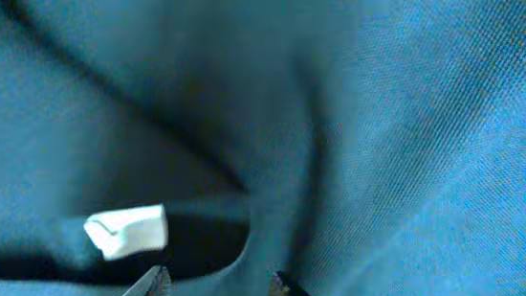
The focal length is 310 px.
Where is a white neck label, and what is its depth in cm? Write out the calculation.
Location: (126, 231)
Edges: (90, 239), (167, 226)
Size in pixels = √((167 - 90)² + (239 - 226)²) = 78 px
True size ≈ 3.4 cm
Depth = focal length · true size / size in pixels = 310 · 3.4 / 78 = 13.5 cm
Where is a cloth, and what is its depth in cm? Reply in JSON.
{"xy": [363, 144], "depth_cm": 10.7}
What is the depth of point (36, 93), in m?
0.112
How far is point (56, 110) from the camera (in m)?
0.115
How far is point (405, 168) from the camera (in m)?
0.106
